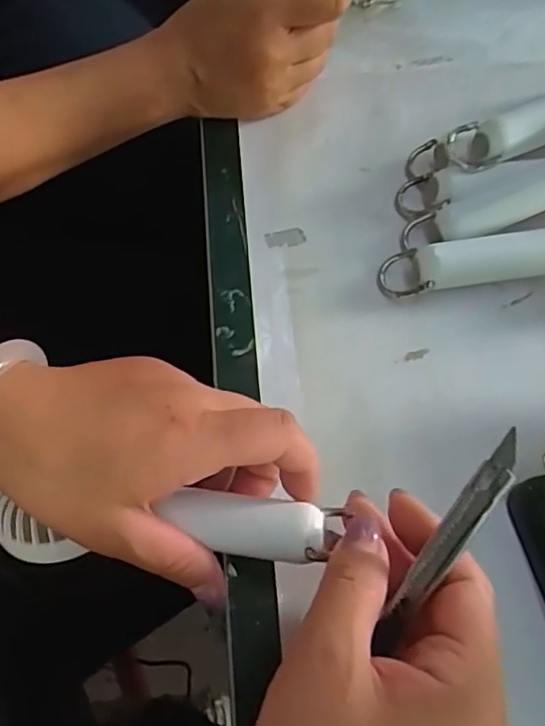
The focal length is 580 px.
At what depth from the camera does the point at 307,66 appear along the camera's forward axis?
15.32 inches

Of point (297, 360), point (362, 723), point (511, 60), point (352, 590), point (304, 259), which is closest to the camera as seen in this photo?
point (362, 723)

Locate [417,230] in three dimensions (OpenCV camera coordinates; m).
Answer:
(0.081, -0.077, 0.366)

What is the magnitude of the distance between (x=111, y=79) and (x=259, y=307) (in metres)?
0.18

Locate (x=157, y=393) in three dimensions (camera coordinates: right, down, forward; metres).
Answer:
(-0.045, 0.012, 0.215)

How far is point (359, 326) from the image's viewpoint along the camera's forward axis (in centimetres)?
33.4

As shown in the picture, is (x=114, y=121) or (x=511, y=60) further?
(x=511, y=60)

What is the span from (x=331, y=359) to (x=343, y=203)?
114 millimetres

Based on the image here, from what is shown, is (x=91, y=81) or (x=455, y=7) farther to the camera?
(x=455, y=7)

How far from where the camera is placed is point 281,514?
235 mm

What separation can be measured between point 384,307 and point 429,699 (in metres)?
0.21

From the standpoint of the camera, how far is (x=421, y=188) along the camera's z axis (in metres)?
0.38

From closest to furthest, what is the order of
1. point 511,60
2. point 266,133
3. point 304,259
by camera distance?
point 304,259 < point 266,133 < point 511,60

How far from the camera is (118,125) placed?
0.38m

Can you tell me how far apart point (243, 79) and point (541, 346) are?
0.764 ft

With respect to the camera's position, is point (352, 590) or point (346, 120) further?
point (346, 120)

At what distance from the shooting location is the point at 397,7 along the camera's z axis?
47.7cm

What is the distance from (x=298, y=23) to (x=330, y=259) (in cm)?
14.1

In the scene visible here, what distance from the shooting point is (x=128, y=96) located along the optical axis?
0.37 metres

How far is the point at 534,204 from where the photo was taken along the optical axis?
0.35 meters

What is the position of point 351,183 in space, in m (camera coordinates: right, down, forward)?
(0.046, -0.113, 0.387)

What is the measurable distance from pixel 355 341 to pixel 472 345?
6.2 cm

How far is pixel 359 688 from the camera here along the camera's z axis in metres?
0.17
